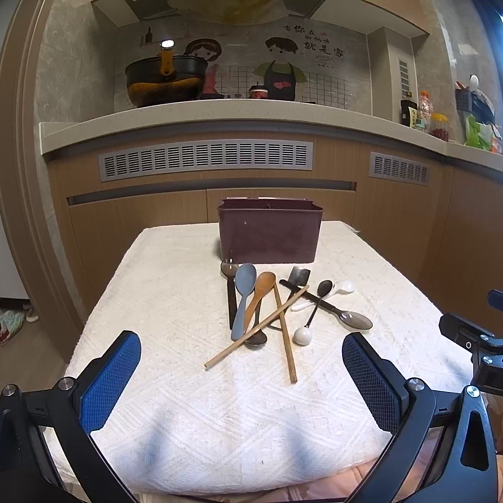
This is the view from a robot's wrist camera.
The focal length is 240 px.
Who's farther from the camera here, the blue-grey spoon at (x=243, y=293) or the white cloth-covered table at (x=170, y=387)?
the blue-grey spoon

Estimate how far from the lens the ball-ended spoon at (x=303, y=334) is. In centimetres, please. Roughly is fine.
26cm

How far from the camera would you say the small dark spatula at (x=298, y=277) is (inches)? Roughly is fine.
15in

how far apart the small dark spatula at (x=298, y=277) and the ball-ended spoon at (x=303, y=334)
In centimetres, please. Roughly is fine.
14cm

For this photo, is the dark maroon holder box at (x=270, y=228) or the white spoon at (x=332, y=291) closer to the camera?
the white spoon

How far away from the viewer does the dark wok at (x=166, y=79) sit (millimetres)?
570mm

